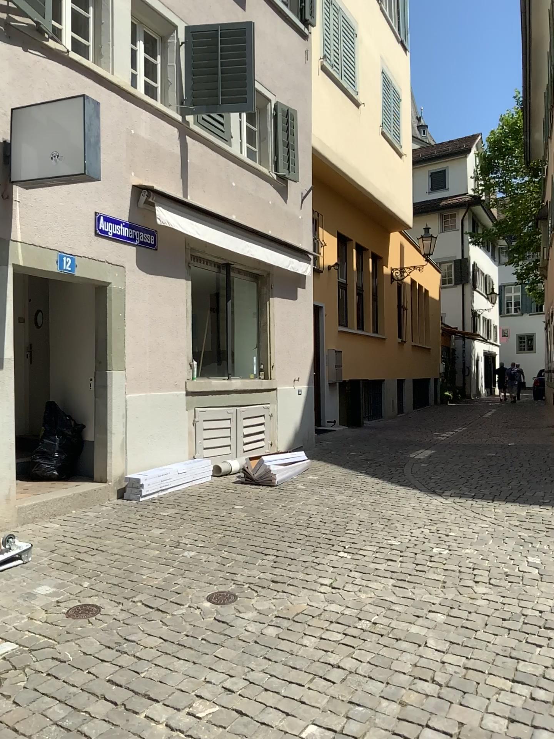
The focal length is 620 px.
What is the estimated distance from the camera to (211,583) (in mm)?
3785

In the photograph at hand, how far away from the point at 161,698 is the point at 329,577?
159cm

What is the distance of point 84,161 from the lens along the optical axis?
4598 millimetres

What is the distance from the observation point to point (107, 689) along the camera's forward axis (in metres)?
2.57

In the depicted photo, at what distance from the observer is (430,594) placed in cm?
368

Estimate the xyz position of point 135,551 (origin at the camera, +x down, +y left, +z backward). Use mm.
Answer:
(1315, 1019, -4402)

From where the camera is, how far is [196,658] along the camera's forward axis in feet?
9.39

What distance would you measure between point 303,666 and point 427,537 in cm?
221

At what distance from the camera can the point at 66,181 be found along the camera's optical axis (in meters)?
4.60

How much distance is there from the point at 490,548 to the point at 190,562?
2196mm

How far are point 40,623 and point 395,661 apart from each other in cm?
180

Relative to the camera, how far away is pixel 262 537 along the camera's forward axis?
15.4ft

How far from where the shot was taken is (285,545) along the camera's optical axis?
177 inches

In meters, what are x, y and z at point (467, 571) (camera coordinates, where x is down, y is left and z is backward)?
(1.35, -1.26, -4.09)

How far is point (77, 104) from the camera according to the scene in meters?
4.62

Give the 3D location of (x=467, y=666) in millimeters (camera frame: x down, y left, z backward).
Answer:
(1381, -873, -2840)
